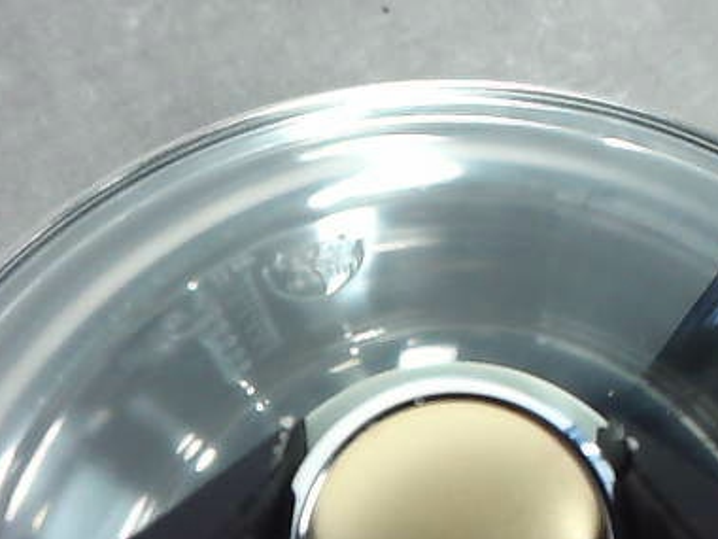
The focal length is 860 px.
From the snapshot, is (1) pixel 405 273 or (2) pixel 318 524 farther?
(1) pixel 405 273

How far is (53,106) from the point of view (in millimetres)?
415

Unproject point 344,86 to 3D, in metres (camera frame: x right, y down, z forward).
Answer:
(-0.006, -0.086, 0.403)

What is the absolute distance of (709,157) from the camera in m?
0.166

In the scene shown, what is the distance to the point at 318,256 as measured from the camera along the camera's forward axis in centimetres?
18.0

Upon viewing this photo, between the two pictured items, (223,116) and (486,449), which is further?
(223,116)

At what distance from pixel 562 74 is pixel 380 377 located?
1.026ft

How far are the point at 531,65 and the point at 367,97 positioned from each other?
0.246 m

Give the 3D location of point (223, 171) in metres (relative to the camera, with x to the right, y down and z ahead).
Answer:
(-0.026, -0.019, 0.174)

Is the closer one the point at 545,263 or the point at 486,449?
the point at 486,449

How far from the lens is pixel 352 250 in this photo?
18.1 cm

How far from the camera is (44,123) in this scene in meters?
0.410

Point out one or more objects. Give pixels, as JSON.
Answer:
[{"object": "glass lid", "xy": [401, 233]}]

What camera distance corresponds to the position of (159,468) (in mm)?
181

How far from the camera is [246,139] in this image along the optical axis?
174mm

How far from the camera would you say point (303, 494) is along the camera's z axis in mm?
108

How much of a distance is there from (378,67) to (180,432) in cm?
26.3

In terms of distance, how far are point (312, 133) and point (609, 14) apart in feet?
0.933
